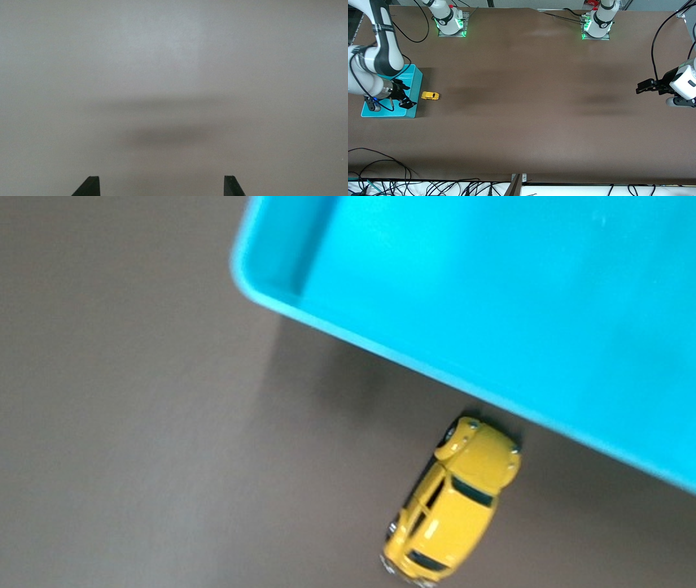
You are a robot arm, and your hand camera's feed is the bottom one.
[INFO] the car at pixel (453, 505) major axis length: 0.112m
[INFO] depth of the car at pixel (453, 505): 0.294m
